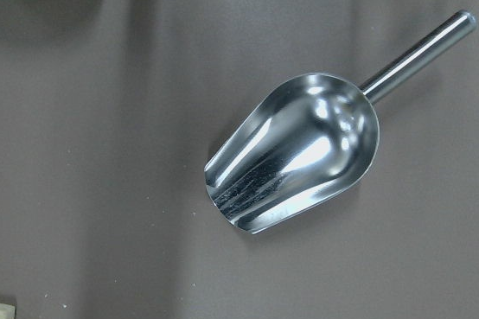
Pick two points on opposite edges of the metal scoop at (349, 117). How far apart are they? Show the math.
True size ≈ 7.9 cm
Edge pixels: (306, 74), (378, 145)
Size in the image = √((378 − 306)² + (145 − 74)²) = 101 px
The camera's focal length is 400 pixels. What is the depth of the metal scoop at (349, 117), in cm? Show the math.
Depth = focal length × true size / size in the image = 400 × 7.9 / 101 = 31.3 cm
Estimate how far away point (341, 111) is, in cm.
32.1
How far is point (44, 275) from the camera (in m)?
0.362
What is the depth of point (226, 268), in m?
0.355
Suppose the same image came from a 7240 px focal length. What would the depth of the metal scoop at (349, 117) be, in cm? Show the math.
Depth = focal length × true size / size in the image = 7240 × 7.9 / 101 = 566.3 cm
